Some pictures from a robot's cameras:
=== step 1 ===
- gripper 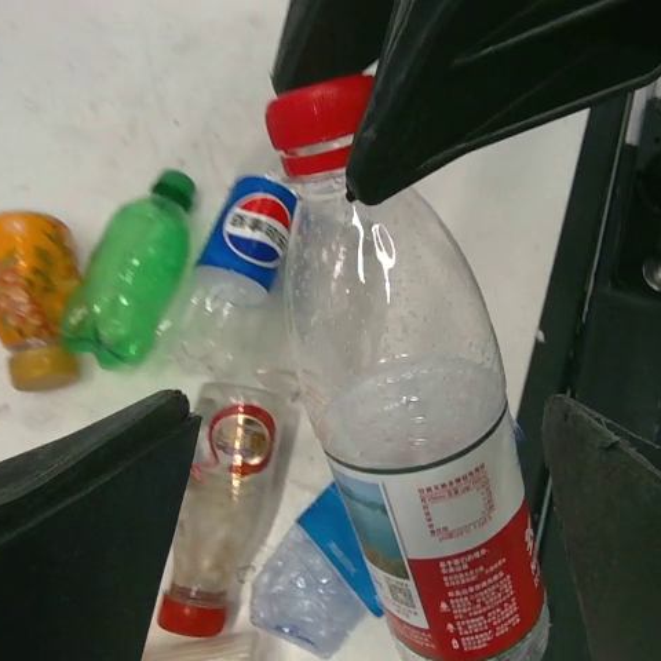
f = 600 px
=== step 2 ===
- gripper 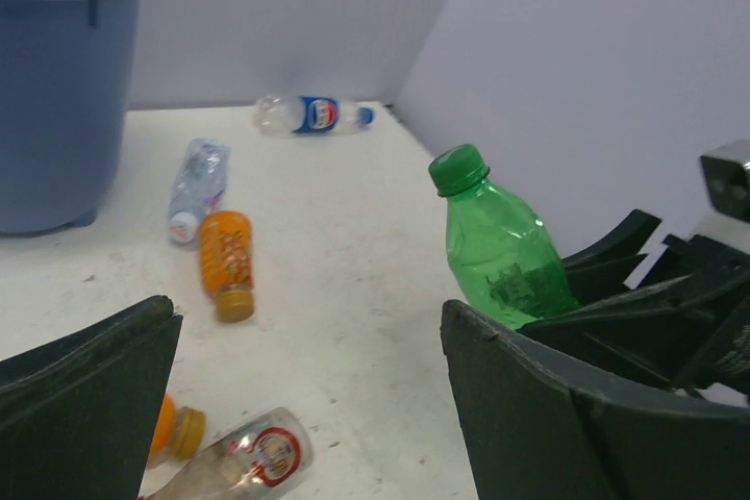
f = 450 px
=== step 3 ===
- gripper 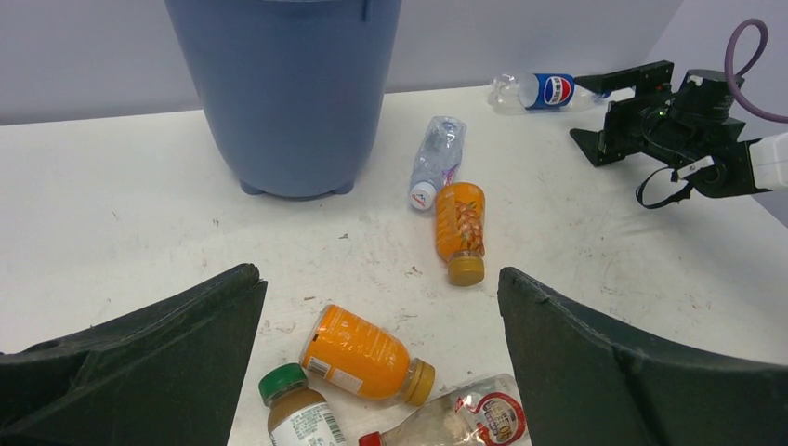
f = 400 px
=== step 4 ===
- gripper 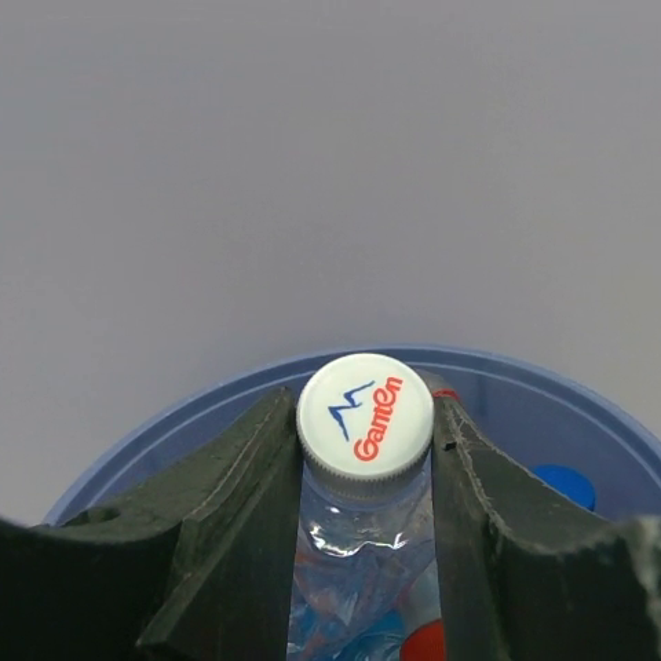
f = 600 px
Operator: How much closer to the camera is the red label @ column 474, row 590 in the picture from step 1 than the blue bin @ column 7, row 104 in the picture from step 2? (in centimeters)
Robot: 15 centimeters
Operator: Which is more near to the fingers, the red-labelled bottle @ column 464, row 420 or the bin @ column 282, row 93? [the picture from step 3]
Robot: The red-labelled bottle
